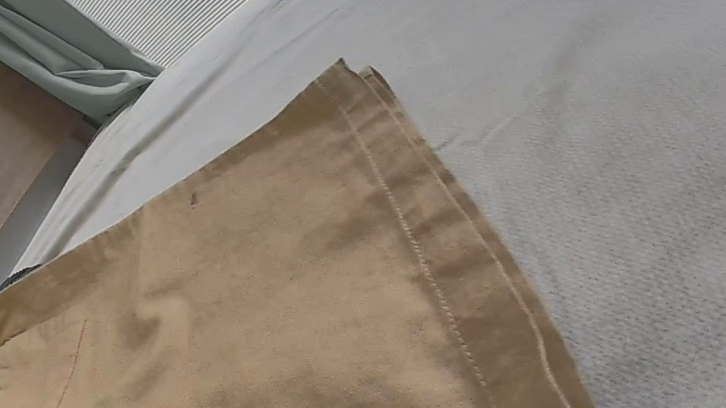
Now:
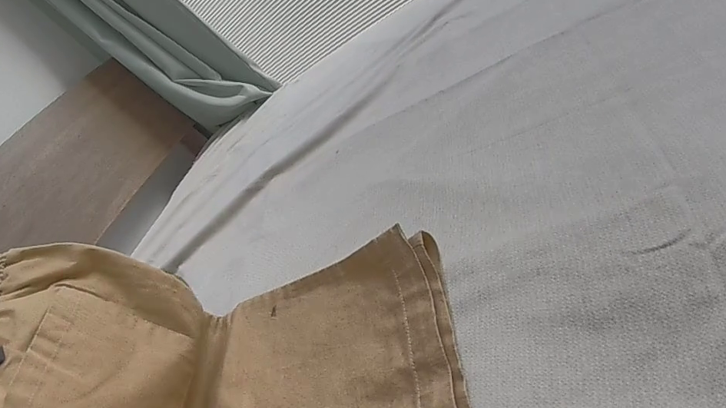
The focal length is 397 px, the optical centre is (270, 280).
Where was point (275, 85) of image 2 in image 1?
[157, 69]
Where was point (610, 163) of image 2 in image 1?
[396, 87]
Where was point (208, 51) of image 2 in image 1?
[89, 42]
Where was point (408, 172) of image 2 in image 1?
[233, 133]
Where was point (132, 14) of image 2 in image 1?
[11, 11]
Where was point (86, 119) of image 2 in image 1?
out of view
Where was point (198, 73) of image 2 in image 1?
[80, 64]
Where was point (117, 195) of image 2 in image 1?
[7, 197]
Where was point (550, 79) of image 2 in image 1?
[366, 23]
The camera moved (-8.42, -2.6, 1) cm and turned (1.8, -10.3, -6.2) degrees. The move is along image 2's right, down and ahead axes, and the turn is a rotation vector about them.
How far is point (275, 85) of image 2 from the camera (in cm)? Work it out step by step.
In image 1: (157, 69)
Lens distortion: too large to triangulate
Depth: about 120.8 cm
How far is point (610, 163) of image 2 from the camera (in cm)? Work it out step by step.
In image 1: (396, 87)
Lens distortion: too large to triangulate
Depth: about 19.3 cm
